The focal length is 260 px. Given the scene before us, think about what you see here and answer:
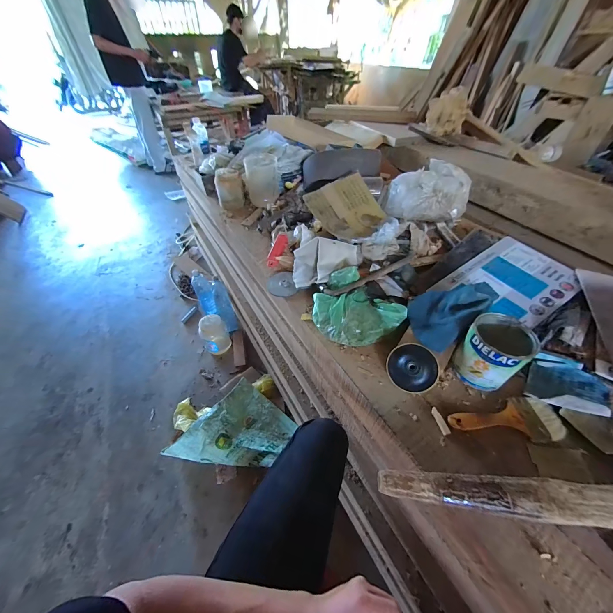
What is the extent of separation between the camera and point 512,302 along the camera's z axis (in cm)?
57.8

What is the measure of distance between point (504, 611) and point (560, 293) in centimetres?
57.1

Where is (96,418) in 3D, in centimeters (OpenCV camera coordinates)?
(-88.7, 47.4, 109.1)

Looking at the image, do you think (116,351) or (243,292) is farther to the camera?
(116,351)

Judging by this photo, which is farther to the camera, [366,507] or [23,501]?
[23,501]

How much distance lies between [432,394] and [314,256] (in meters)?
0.430

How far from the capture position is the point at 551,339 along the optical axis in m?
0.513

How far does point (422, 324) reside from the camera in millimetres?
532

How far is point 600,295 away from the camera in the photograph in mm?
552

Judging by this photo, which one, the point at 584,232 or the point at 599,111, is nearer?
the point at 584,232

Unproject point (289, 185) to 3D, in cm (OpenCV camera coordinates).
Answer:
(-6.6, -47.5, 101.8)

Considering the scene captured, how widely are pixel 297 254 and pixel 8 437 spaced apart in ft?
4.799

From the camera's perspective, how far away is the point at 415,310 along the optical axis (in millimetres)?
549

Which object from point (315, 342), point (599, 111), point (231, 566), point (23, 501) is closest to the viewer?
point (231, 566)

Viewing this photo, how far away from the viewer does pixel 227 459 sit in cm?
93.3

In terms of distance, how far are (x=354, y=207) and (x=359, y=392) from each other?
1.951 ft

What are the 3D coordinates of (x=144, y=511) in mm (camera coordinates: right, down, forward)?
(-548, 696, 877)

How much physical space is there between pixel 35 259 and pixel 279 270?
2.458m

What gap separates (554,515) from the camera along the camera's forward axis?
0.327 m

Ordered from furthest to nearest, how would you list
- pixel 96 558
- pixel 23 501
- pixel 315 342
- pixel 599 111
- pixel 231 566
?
pixel 599 111 → pixel 23 501 → pixel 96 558 → pixel 315 342 → pixel 231 566

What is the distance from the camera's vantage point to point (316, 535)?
0.462 m

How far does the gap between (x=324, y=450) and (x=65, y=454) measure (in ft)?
3.606

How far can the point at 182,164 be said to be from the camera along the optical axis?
1.380 m
